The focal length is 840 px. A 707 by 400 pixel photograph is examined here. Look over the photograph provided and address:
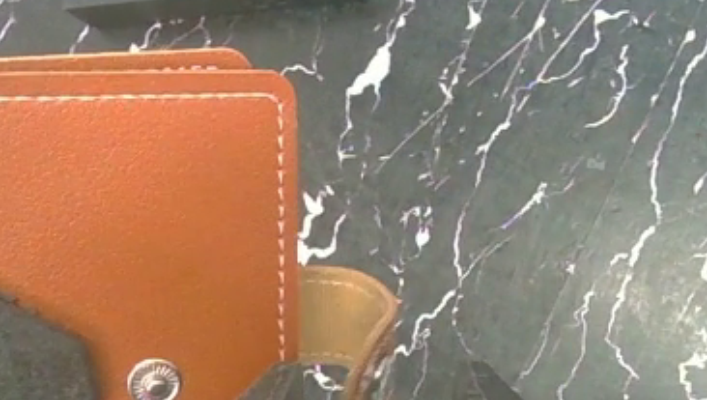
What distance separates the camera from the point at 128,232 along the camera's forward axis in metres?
0.134

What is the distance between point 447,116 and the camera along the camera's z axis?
392 millimetres

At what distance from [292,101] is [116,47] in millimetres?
349

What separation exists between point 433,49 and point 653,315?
0.520 feet

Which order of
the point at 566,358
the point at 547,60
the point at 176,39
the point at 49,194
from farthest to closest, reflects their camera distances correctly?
the point at 176,39, the point at 547,60, the point at 566,358, the point at 49,194

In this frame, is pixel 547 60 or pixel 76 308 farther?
pixel 547 60

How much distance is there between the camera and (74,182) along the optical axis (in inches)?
5.12

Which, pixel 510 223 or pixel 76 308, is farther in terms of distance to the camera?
pixel 510 223

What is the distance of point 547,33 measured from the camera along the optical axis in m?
0.383

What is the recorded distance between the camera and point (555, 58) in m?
0.380

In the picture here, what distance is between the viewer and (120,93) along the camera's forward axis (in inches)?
5.12

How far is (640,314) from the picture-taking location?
346 millimetres

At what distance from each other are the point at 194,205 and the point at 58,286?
2.4cm

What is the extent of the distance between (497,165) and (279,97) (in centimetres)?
25.3

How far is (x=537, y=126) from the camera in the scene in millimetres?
377

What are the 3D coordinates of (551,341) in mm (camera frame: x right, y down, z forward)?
(86, 61, 357)

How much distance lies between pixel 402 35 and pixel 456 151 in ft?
0.210

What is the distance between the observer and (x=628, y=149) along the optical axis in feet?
1.185

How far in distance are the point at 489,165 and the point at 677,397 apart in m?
0.129

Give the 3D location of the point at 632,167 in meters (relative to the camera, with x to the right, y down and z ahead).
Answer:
(0.121, -0.014, 0.359)

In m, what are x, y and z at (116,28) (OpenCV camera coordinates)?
(-0.126, -0.091, 0.462)

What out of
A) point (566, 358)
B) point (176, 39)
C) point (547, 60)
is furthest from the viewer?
point (176, 39)

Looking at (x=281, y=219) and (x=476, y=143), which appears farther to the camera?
(x=476, y=143)
